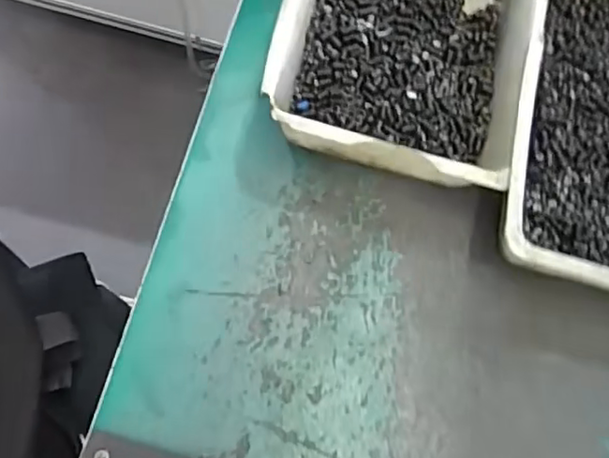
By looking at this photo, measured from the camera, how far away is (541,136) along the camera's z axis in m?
0.342

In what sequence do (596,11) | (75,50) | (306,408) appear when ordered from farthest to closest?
1. (75,50)
2. (596,11)
3. (306,408)

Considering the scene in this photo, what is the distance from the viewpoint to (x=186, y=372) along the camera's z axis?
321 millimetres

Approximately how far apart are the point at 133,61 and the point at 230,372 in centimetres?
91.8

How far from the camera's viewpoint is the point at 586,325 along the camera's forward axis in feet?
1.109

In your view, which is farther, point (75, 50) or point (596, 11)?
point (75, 50)

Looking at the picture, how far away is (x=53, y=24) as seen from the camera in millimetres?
1095

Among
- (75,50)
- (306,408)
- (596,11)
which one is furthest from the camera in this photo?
(75,50)

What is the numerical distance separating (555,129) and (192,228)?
0.212 m

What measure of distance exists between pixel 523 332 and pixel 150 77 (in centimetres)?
93.5

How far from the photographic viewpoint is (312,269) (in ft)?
1.119

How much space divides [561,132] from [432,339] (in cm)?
13.7

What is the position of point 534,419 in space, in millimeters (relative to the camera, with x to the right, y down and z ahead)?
(118, 97, 325)

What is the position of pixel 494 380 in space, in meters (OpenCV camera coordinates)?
(0.100, 0.079, 0.330)

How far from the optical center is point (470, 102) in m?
0.354

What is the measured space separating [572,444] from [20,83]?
1.098 metres

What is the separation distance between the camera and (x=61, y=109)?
1113mm

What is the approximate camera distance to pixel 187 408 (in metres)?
0.317

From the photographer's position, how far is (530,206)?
1.109 feet

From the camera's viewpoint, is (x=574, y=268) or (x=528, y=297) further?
(x=528, y=297)

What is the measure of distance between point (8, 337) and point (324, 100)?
22.7 centimetres

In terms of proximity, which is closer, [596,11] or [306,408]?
[306,408]

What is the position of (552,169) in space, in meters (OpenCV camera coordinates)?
(0.137, -0.034, 0.339)
